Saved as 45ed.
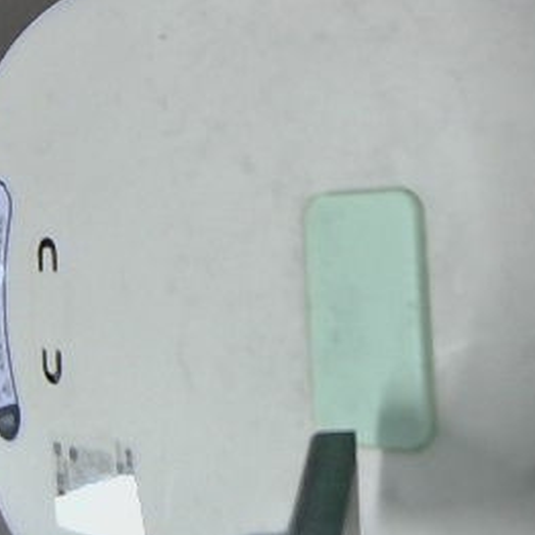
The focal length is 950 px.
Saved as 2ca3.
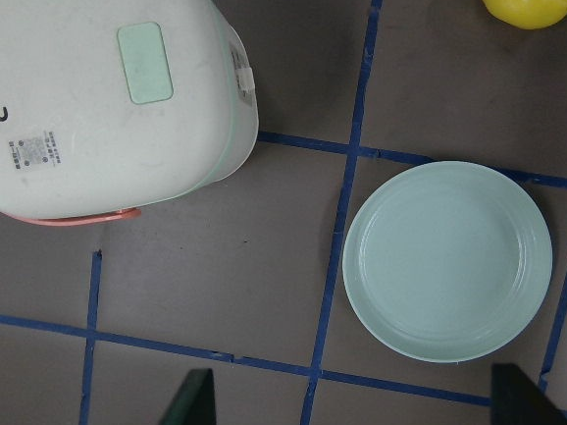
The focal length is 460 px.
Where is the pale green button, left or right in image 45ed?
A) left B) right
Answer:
B)
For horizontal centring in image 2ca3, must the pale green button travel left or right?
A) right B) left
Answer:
A)
